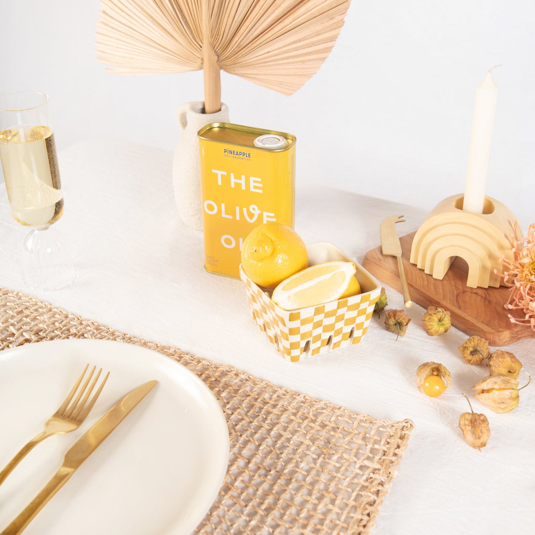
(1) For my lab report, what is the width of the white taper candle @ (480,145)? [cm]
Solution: The white taper candle @ (480,145): about 2.2 cm.
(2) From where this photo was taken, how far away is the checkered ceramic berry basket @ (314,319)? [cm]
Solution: Maybe 97.4 cm.
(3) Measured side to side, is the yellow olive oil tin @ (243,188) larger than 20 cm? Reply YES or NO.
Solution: NO
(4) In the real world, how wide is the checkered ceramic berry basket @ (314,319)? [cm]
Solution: Around 13.2 cm across.
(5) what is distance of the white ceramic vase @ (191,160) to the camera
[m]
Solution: Depth: 1.208 m.
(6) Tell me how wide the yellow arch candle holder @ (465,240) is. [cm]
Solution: I'd put it at 12.8 cm.
